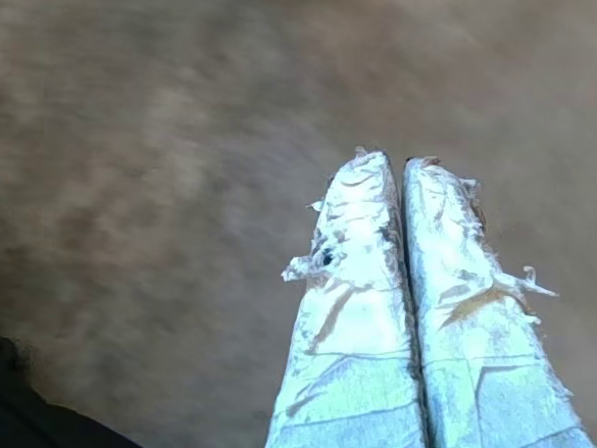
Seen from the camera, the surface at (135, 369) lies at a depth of 57 cm.
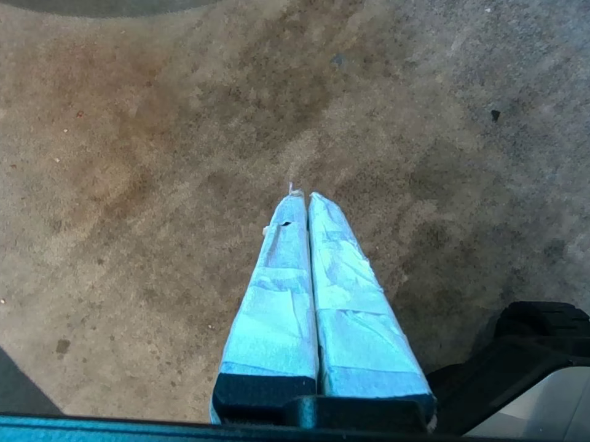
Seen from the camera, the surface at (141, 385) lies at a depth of 56 cm.
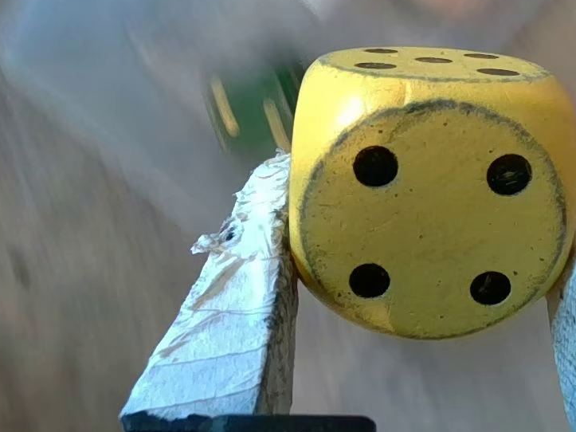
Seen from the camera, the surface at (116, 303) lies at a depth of 44 cm.
